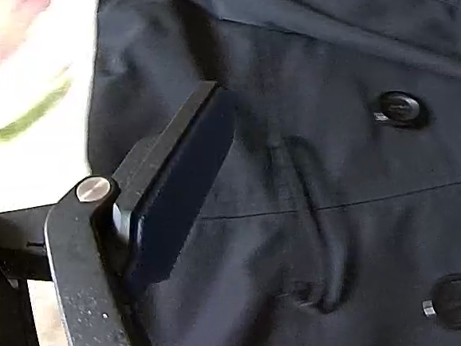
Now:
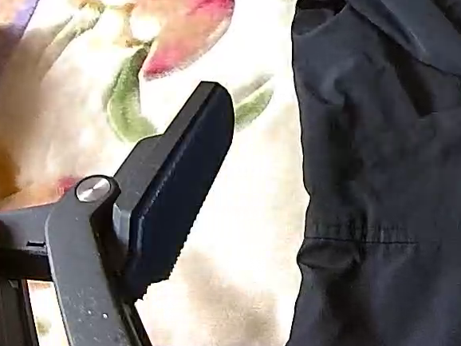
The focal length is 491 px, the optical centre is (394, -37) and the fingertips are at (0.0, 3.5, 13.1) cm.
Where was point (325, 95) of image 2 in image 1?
[109, 67]
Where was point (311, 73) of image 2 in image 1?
[102, 48]
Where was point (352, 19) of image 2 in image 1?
out of view
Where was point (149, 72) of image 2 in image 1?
out of view
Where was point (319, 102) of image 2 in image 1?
[104, 75]
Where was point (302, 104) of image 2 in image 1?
[93, 80]
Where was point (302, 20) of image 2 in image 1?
out of view
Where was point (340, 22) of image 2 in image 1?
out of view
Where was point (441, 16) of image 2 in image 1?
out of view
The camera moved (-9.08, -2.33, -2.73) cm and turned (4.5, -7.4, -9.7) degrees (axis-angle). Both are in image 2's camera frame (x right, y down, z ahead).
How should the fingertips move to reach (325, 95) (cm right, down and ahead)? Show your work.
In image 1: (109, 67)
Lens distortion: too large to triangulate
Depth by eye ≈ 27.0 cm
Right of the camera ≈ -4.0 cm
Down from the camera ≈ 7.5 cm
From the fingertips = (right, down, depth) − fingertips = (-4.0, 7.5, 27.0) − (0.0, 3.5, 13.1) = (-4.0, 4.0, 13.9) cm
Would closing now pinch that exact spot? no
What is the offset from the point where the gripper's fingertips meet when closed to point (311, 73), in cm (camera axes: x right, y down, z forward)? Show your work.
In image 1: (102, 48)
Lens distortion: too large to triangulate
Depth by eye ≈ 28.4 cm
Right of the camera ≈ -5.0 cm
Down from the camera ≈ 6.5 cm
From the fingertips = (right, down, depth) − fingertips = (-5.0, 6.5, 28.4) − (0.0, 3.5, 13.1) = (-5.0, 3.0, 15.3) cm
Would closing now pinch that exact spot? no
